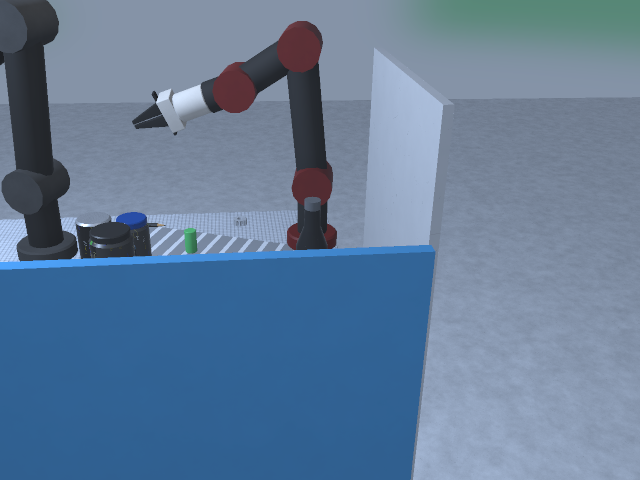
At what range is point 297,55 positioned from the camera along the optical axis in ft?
4.39

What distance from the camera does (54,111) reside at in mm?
5326

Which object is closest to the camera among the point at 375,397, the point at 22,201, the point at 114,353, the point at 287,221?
the point at 114,353

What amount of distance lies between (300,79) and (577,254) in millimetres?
2259

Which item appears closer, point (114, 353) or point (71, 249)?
point (114, 353)

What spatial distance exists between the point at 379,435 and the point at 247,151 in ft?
12.15

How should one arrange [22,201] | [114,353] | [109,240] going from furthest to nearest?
1. [22,201]
2. [109,240]
3. [114,353]

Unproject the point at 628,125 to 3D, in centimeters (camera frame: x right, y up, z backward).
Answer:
(249.4, 92.6, -532.3)

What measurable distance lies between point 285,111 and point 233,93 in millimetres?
4171

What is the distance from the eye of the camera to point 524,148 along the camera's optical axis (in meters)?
4.71

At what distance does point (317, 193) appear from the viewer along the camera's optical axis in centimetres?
146.7

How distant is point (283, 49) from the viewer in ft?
4.38

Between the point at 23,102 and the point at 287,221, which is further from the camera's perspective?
the point at 287,221

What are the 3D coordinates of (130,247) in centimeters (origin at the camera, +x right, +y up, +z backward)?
(-36.4, -1.4, -126.5)

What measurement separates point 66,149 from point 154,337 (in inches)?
157.16

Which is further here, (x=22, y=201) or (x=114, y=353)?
(x=22, y=201)

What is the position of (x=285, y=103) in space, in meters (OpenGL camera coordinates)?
(-0.300, 1.187, -5.727)

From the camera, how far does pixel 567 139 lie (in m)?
4.93

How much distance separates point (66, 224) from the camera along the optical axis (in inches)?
64.73

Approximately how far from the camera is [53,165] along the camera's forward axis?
4.630 feet

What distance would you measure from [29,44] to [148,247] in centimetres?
45.9

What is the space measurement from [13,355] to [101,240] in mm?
434

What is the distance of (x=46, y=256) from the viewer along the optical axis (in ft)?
4.69
